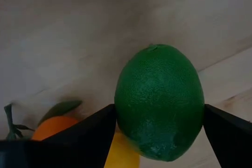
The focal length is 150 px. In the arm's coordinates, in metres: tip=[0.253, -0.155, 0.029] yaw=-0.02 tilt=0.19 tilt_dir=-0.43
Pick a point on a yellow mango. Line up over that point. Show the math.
Yellow mango: pixel (120, 154)
Where the gripper would land: (160, 111)
Gap right in the image ≈ -0.033 m
Gap up in the image ≈ -0.048 m
Image right, in the arm's axes = (cos(yaw), sin(yaw)) = (cos(-0.02), sin(-0.02)) = (1.000, -0.020)
Image up, in the arm's axes = (-sin(yaw), cos(yaw)) = (0.020, 1.000)
Move = gap right · image right + gap up · image up = -0.033 · (1.000, -0.020) + (-0.048) · (0.020, 1.000) = (-0.034, -0.047) m
Target = tip + move = (0.253, -0.155) + (-0.034, -0.047) = (0.219, -0.202) m
Distance to move = √((-0.034)² + (-0.047)²) = 0.058 m
Lined up before the move (within 0.02 m)? 0.058 ≥ 0.02, so no
